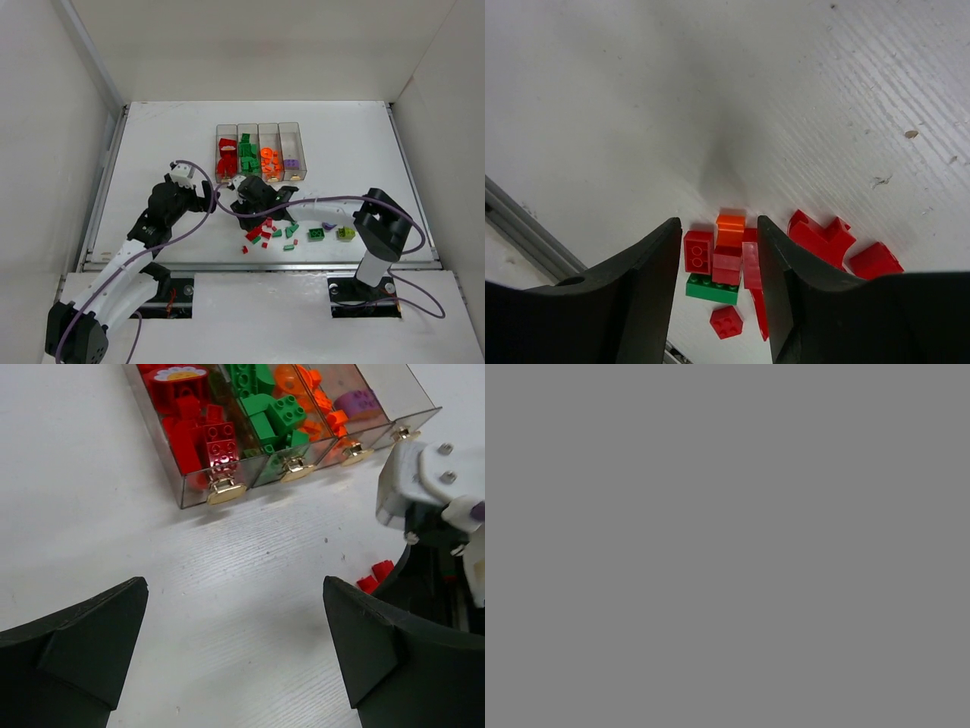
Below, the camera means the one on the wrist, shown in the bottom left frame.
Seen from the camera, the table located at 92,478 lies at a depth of 0.28 meters.
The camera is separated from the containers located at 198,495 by 0.28 meters.
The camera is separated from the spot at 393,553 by 0.34 meters.
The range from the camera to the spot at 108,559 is 0.27 meters.
